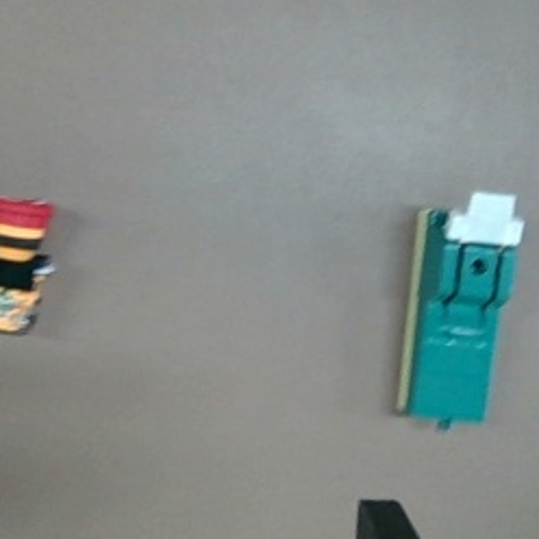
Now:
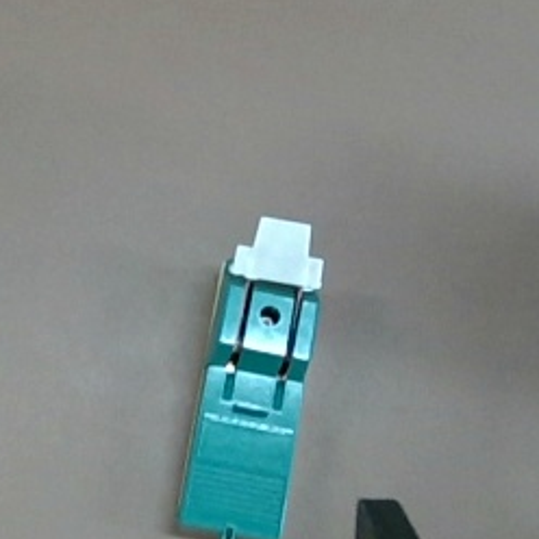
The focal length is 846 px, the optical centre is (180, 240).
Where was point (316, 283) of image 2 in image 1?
[516, 240]
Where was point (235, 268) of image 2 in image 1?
[451, 234]
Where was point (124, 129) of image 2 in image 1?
[329, 90]
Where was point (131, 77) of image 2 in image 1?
[329, 39]
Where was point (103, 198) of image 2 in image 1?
[317, 156]
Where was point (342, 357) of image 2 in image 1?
[517, 271]
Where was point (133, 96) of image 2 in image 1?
[333, 58]
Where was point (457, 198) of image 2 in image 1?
out of view
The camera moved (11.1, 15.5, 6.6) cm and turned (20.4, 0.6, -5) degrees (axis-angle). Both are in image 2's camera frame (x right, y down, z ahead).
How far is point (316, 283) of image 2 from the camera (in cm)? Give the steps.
In image 1: (516, 240)
Lens distortion: small
With the camera's turn undone = (516, 240) rotated by (-20.4, -0.6, 5) degrees = (515, 586)
Shift in y = 586 − 283 = 303 px
Pixels from centre = 586 − 240 = 346 px
Depth = (focal length × move down − pixels from centre × move ahead) ÷ shift = (846 × 15.5 − 346 × 6.6) ÷ 303 = (13113 − 2283.6) ÷ 303 = 10829.4 ÷ 303 = 35.7 cm
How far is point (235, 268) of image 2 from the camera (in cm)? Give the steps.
In image 1: (451, 234)
Lens distortion: small
With the camera's turn undone = (451, 234) rotated by (-20.4, -0.6, 5) degrees = (445, 573)
Shift in y = 573 − 268 = 305 px
Pixels from centre = 573 − 240 = 333 px
Depth = (focal length × move down − pixels from centre × move ahead) ÷ shift = (846 × 15.5 − 333 × 6.6) ÷ 305 = (13113 − 2197.8) ÷ 305 = 10915.2 ÷ 305 = 35.8 cm
